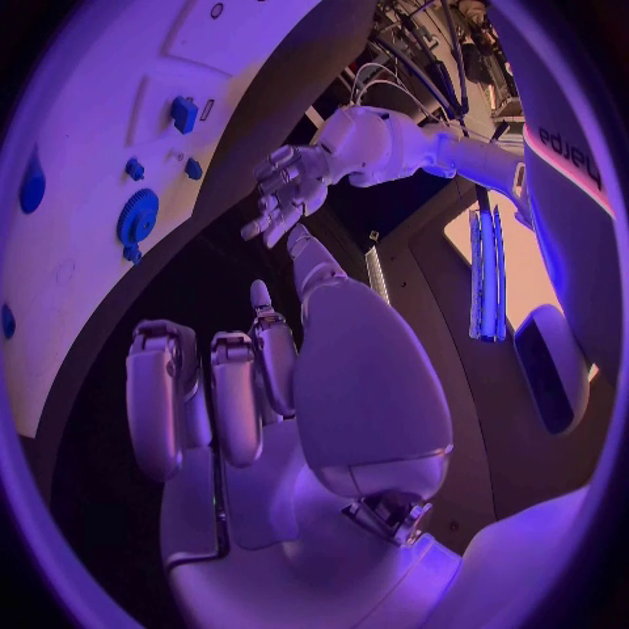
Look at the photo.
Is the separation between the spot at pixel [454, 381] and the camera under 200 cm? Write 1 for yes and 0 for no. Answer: 1
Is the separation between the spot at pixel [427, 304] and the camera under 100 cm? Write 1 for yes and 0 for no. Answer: 0
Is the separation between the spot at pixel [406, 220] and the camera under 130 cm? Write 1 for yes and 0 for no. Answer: 0
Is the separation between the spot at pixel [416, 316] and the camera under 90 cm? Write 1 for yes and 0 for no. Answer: 0
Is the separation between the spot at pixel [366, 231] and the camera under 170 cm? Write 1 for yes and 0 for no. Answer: 0
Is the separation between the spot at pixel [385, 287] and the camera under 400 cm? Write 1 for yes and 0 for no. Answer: 1
